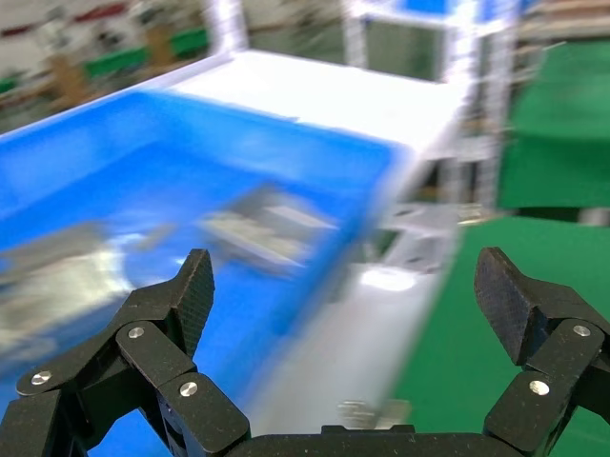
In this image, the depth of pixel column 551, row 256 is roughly 0.675 metres.
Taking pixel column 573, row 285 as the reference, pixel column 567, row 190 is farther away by 0.531 metres.
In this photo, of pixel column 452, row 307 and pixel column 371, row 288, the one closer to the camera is pixel column 452, row 307.
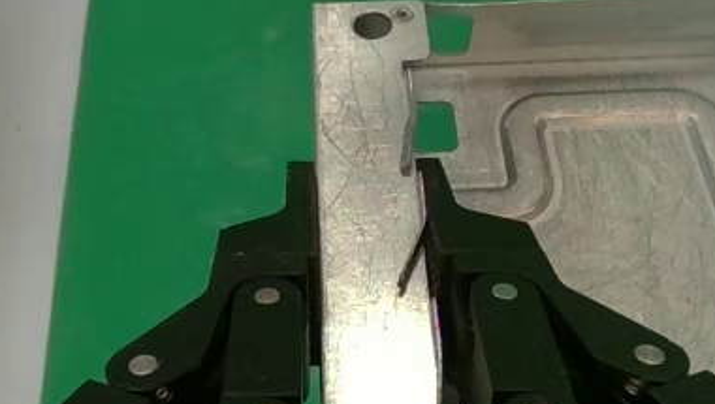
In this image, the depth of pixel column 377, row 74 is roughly 0.167 metres.
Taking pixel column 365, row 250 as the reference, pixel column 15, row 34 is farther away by 0.372 metres.
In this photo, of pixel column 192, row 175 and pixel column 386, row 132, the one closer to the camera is pixel column 386, row 132.
